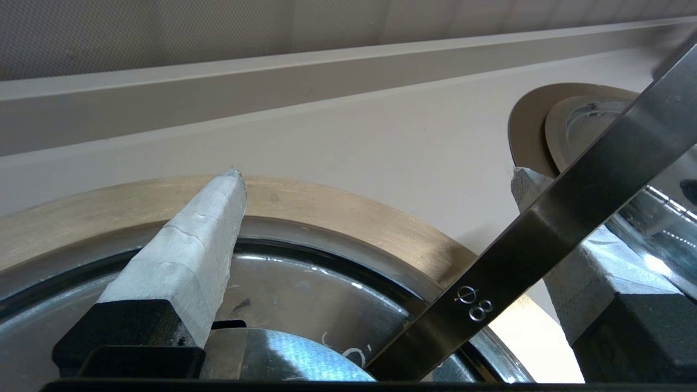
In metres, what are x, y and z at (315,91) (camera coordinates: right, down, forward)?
(-0.022, -0.073, 0.238)

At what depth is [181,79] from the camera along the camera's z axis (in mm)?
187

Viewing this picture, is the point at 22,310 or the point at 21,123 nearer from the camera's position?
the point at 22,310

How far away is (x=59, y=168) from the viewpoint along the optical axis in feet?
0.547

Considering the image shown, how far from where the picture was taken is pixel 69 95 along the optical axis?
164 millimetres

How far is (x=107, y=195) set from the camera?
0.154m

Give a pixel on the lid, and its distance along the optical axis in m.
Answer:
(305, 289), 0.146 m

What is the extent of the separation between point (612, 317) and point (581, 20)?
437 mm

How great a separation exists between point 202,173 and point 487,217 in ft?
0.509

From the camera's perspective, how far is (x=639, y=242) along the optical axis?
0.194 metres

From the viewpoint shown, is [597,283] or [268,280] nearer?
[597,283]

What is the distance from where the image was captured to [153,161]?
0.181 m

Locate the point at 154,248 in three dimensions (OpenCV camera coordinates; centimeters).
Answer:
(-4.8, 1.2, 8.7)

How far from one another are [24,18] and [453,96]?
259 millimetres

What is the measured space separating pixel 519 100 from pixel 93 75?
0.967 ft

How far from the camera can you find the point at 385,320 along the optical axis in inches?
5.67

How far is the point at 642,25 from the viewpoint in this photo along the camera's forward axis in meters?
0.439

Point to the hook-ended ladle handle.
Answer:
[572,218]

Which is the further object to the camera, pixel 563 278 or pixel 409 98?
pixel 409 98
